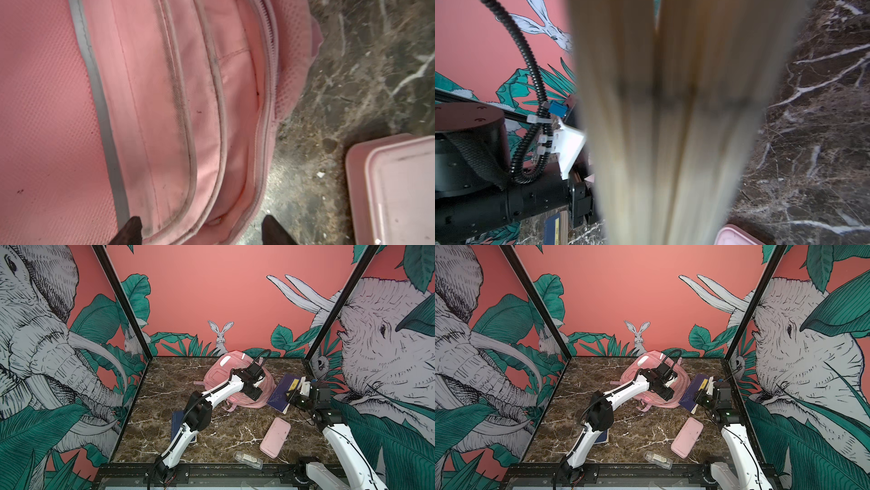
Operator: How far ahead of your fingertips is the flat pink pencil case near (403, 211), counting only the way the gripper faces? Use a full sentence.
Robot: Counting only the direction the gripper points, the flat pink pencil case near (403, 211) is ahead of the jaw tips by 55 mm.
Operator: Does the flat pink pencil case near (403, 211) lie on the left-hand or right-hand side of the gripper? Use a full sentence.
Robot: Compared with the jaws, the flat pink pencil case near (403, 211) is off to the right.
